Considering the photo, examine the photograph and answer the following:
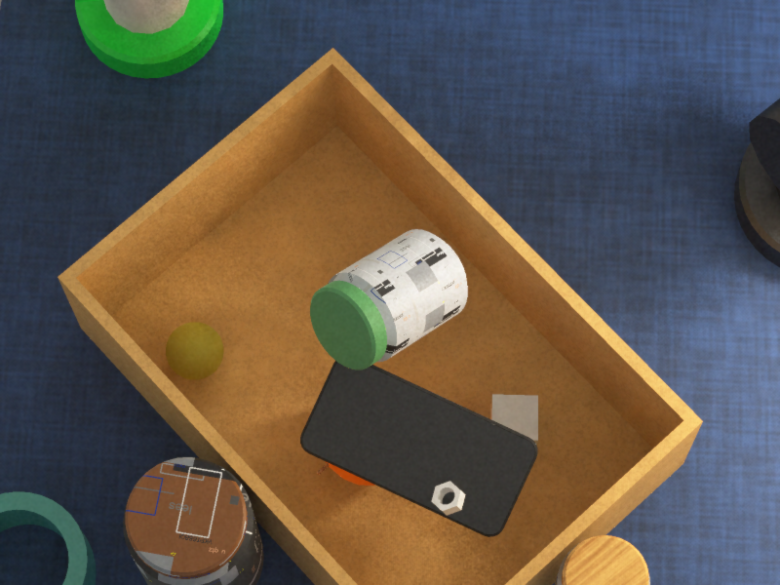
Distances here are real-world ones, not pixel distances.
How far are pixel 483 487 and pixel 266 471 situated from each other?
17.8 centimetres

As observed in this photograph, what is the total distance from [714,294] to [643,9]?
0.790ft

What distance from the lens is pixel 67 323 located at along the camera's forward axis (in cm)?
172.8

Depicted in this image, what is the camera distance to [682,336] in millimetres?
1720

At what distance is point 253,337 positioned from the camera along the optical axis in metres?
1.72

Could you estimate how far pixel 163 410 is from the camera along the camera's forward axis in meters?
1.67

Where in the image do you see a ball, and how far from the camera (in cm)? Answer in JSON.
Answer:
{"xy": [194, 350], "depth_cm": 167.4}

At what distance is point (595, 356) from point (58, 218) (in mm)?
428

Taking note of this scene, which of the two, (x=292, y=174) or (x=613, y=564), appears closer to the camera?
(x=613, y=564)

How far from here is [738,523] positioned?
1.68m

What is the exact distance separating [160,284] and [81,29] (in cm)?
21.8

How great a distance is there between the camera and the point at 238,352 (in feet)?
5.63

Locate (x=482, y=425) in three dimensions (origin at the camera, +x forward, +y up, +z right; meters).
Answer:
(1.601, -0.093, 0.064)

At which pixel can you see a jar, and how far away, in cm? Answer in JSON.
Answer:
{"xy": [389, 299], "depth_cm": 156.6}

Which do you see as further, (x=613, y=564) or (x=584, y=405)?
(x=584, y=405)

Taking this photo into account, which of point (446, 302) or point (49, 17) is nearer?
point (446, 302)

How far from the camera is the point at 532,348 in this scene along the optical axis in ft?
5.63

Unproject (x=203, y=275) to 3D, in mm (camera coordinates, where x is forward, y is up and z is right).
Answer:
(1736, 13, -141)

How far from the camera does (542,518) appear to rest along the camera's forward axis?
1675 millimetres
